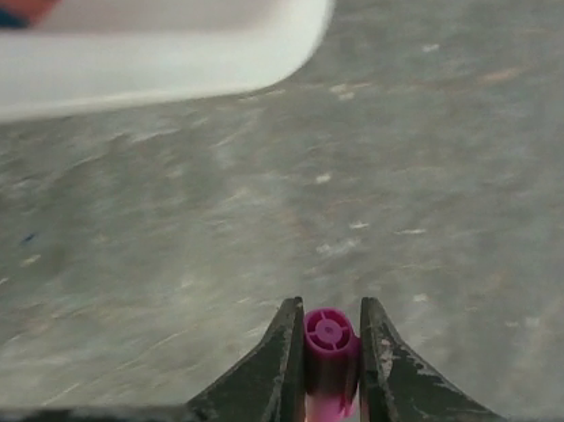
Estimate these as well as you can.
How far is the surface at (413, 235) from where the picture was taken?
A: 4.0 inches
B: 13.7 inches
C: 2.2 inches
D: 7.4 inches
B: 13.7 inches
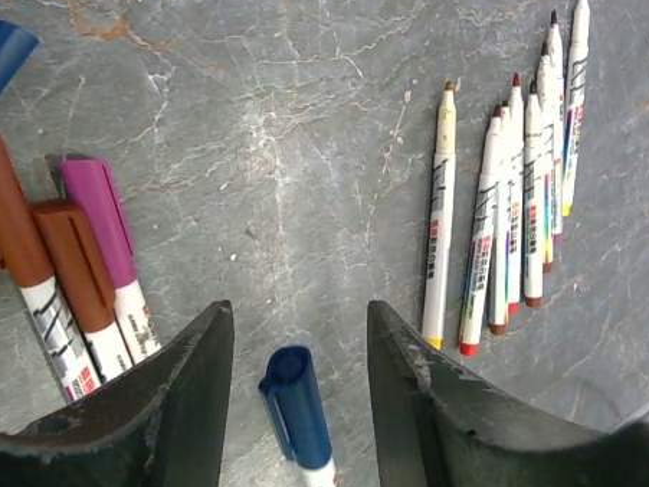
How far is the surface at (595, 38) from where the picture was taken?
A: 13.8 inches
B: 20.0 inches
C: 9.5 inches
A: 13.8 inches
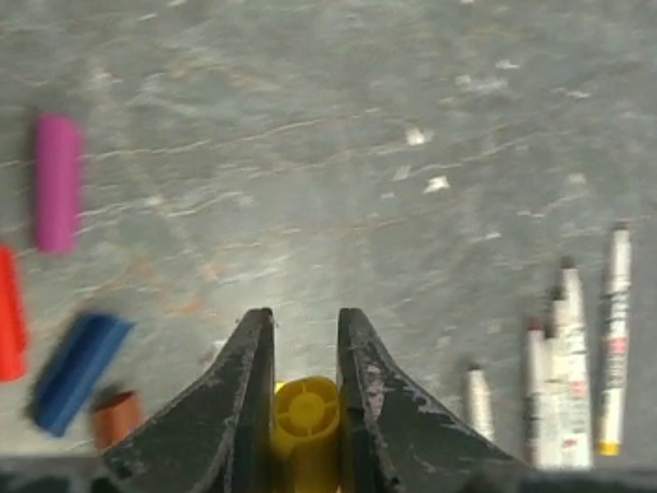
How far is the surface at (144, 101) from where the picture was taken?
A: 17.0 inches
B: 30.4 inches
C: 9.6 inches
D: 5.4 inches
C: 9.6 inches
